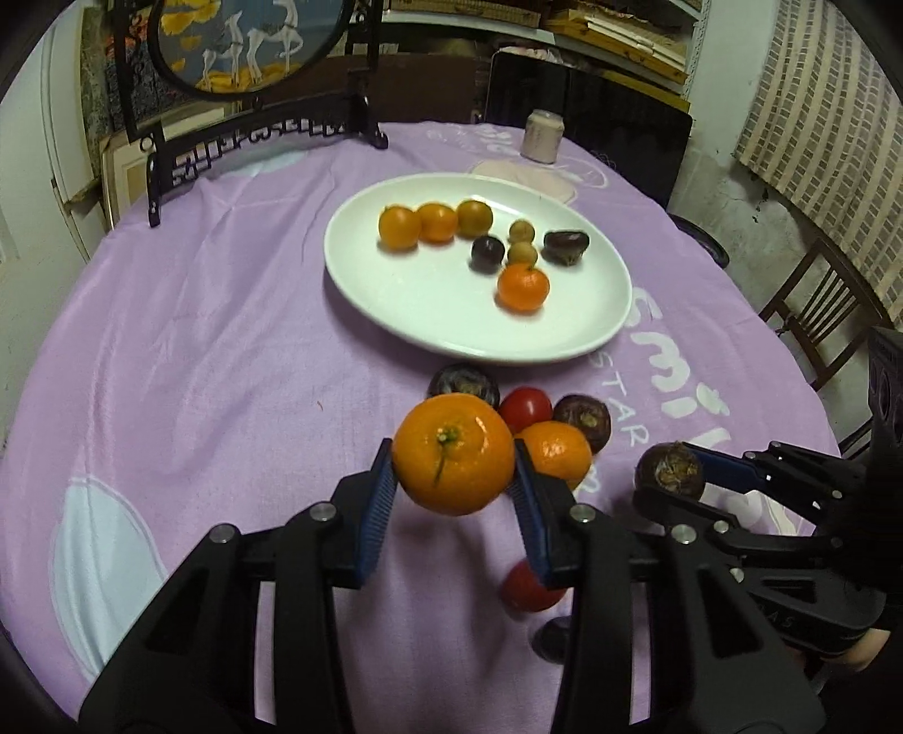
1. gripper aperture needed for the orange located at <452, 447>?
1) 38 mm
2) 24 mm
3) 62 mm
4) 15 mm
1) 38 mm
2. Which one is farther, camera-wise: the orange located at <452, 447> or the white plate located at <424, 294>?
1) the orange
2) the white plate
2) the white plate
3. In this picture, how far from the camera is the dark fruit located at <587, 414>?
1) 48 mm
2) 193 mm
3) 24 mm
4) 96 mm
2) 193 mm
